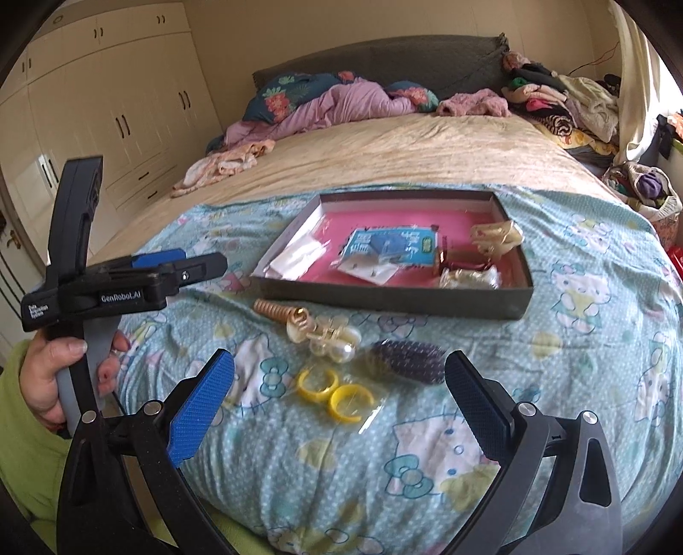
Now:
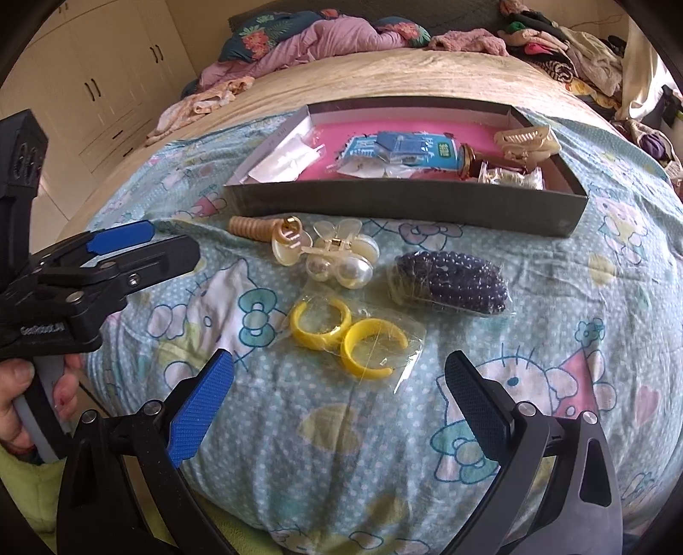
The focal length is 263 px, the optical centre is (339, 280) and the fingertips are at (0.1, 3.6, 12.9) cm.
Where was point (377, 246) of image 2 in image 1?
[359, 334]
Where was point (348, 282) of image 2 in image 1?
[337, 359]
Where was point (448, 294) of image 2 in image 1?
[403, 371]
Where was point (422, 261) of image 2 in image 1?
[387, 348]
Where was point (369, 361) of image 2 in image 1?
[346, 412]
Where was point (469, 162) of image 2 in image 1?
[438, 264]
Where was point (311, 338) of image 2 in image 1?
[310, 394]
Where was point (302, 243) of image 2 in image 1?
[308, 328]
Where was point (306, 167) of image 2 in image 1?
[314, 260]
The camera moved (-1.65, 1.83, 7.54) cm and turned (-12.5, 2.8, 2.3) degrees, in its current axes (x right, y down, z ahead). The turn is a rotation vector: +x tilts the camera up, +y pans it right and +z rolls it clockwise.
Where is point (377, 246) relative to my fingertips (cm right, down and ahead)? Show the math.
Match in image 1: (359, 334)
Lens distortion: small
Corrected for the turn = (359, 334) rotated by (12.5, -2.8, -2.3) degrees = (347, 275)
Disparity in x = 347 - 377 = -30 px
Pixels from centre = 347 - 339 = 8 px
Depth = (focal length * move right - pixels from centre * move ahead) / disparity = (263 * (-1.65) - 8 * 7.54) / (-30) = (-433.95 - 60.32) / (-30) = -494.27 / (-30) = 16.5 cm
Right of the camera = (x - centre x) * depth / focal length = (377 - 339) * 16.5 / 263 = 2.4 cm
Down from the camera = (y - centre y) * depth / focal length = (246 - 280) * 16.5 / 263 = -2.1 cm
From the fingertips = (right, down, depth) - fingertips = (2.4, -2.1, 16.5) - (0.1, 3.6, 12.9) = (2.3, -5.7, 3.6) cm
Between the fingers? no
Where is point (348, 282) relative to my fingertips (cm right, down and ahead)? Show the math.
Match in image 1: (337, 359)
Lens distortion: small
Corrected for the turn = (337, 359) rotated by (12.5, -2.8, -2.3) degrees = (326, 300)
Disparity in x = 326 - 348 = -22 px
Pixels from centre = 326 - 339 = -13 px
Depth = (focal length * move right - pixels from centre * move ahead) / disparity = (263 * (-1.65) - (-13) * 7.54) / (-22) = (-433.95 - (-98.02)) / (-22) = -335.93 / (-22) = 15.3 cm
Right of the camera = (x - centre x) * depth / focal length = (348 - 339) * 15.3 / 263 = 0.5 cm
Down from the camera = (y - centre y) * depth / focal length = (282 - 280) * 15.3 / 263 = 0.1 cm
From the fingertips = (right, down, depth) - fingertips = (0.5, 0.1, 15.3) - (0.1, 3.6, 12.9) = (0.4, -3.5, 2.4) cm
Between the fingers? no
